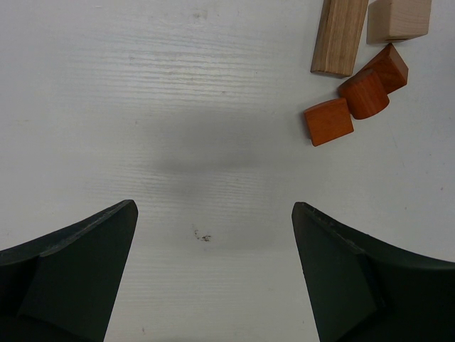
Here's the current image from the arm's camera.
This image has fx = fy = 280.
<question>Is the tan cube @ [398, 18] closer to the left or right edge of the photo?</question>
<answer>right</answer>
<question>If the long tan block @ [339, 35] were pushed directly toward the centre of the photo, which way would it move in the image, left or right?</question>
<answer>left</answer>
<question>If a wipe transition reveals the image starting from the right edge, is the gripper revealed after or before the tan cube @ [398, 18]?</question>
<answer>after</answer>
